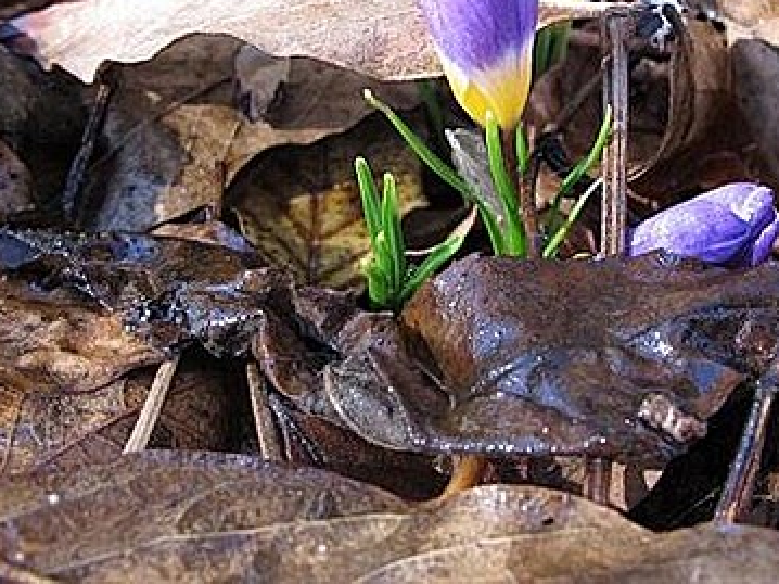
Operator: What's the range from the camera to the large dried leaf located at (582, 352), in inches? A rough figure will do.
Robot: around 10 inches
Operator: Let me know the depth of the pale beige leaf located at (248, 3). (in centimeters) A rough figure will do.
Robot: around 31 centimeters
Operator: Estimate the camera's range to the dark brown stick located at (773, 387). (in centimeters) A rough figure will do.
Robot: around 26 centimeters
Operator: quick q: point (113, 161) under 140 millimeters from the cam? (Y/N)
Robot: N
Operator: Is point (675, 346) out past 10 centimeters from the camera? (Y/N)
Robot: Y
